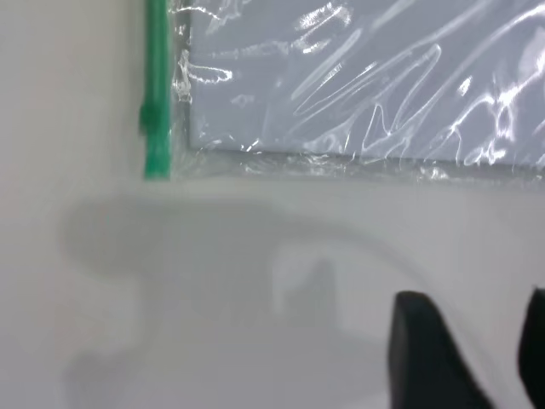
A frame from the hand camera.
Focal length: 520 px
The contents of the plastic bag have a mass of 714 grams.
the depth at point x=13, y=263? About 222 mm
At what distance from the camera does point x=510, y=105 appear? About 268 mm
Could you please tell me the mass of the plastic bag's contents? The contents of the plastic bag have a mass of 714 grams.
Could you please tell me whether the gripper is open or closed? The gripper looks open, with a gap between its two dark fingers.
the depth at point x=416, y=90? About 257 mm
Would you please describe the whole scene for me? A clear plastic bag with a green slider closure lies on a pale, smooth surface, and something flat and grey is inside it. Two dark gripper fingers reach in from the lower right. A soft shadow falls across the surface below the bag.
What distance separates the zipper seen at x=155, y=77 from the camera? About 230 mm
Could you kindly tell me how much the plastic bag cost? Sorry, I can't tell from the photo.
